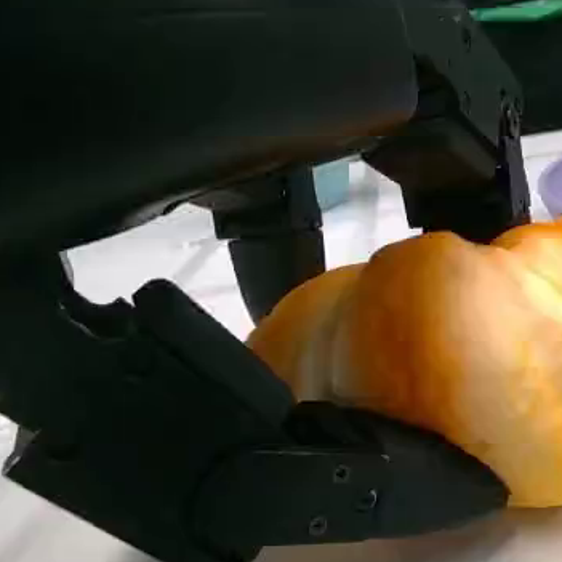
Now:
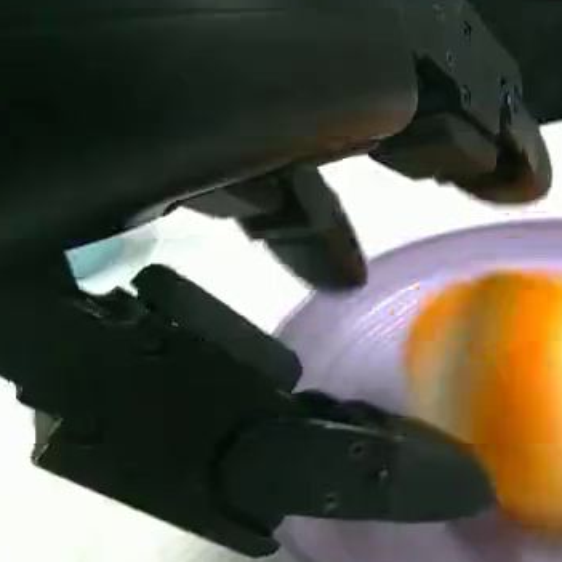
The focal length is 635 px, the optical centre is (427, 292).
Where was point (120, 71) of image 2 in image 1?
on the gripper
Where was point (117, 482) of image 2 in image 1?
on the gripper
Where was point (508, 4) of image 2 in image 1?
out of view
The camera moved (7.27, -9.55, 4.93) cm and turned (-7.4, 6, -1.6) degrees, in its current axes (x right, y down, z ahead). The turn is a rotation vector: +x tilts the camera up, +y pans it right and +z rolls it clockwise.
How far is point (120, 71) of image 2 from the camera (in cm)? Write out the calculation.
In image 1: it moves with the camera, so can't triangulate
Depth by eye ~ 5.9 cm
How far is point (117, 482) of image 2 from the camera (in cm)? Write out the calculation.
In image 1: it moves with the camera, so can't triangulate
Depth by eye ~ 8.7 cm
